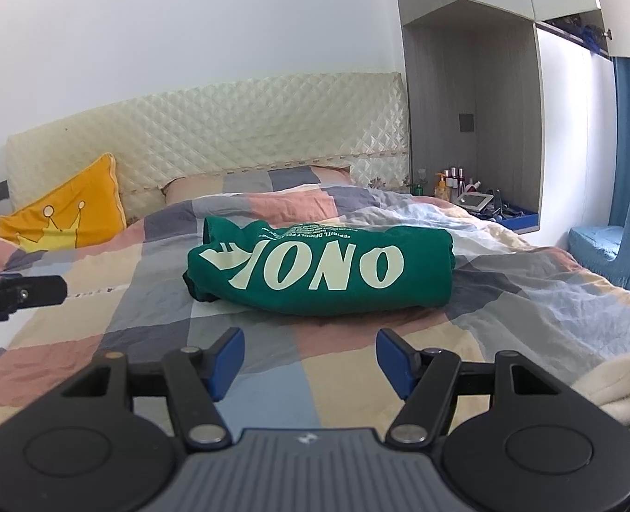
The camera depth at point (100, 255) is 86.1 cm.
The camera sees point (246, 379) at a depth of 41.4 cm.
Point (29, 151) lies at roughly 105.2 cm from the camera.
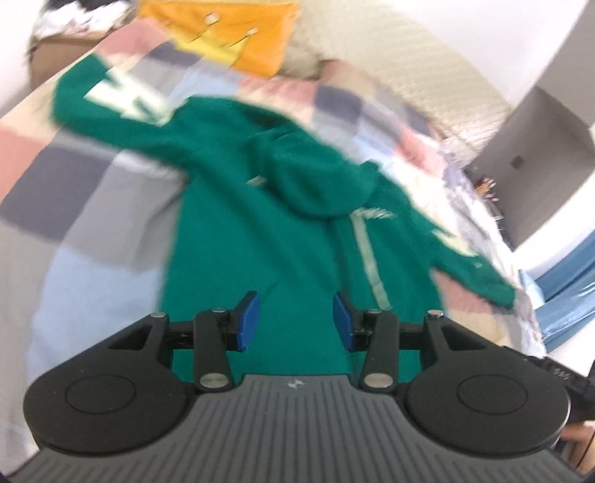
The camera depth at point (492, 30) is 89.6 cm.
The camera sees point (193, 42) at a depth of 76.0 cm.
Point (487, 214) lies at roughly 112.5 cm from the camera.
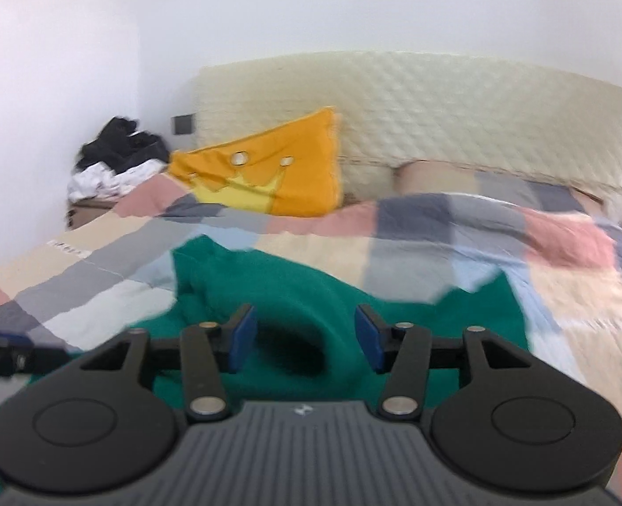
The camera depth at point (375, 447) is 4.8 cm.
The camera sees point (30, 156) at a depth of 89.9 cm.
Point (40, 329) lies at roughly 35.2 cm from the camera.
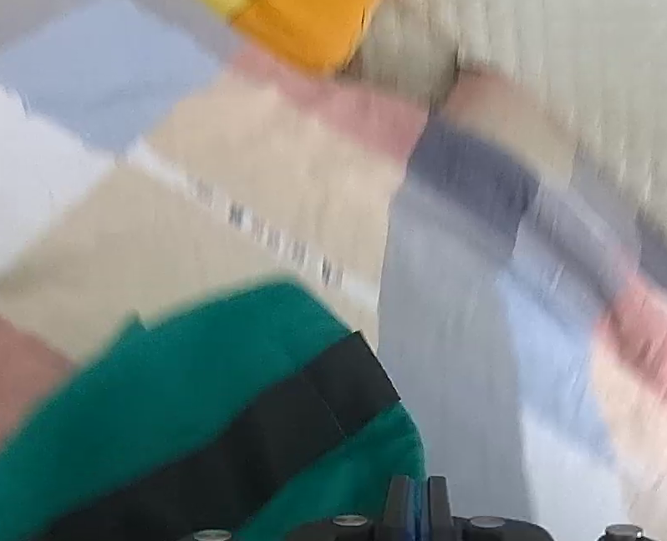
The camera depth at point (547, 329) is 71.7 cm.
The camera sees point (538, 5) at a depth of 96.1 cm.
Point (267, 17) lies at roughly 81.4 cm from the camera.
